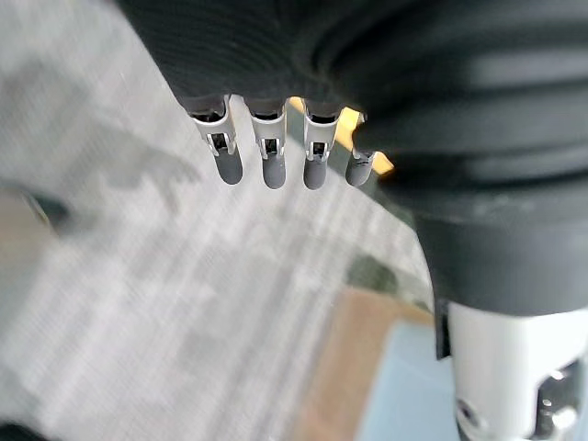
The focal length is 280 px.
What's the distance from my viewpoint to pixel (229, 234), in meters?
Maybe 0.58 meters.
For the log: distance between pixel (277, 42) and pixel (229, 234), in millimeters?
Around 536 millimeters, point to point.
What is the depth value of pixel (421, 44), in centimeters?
Around 5 centimeters.
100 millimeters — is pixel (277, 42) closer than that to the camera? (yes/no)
yes
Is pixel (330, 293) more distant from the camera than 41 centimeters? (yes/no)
yes
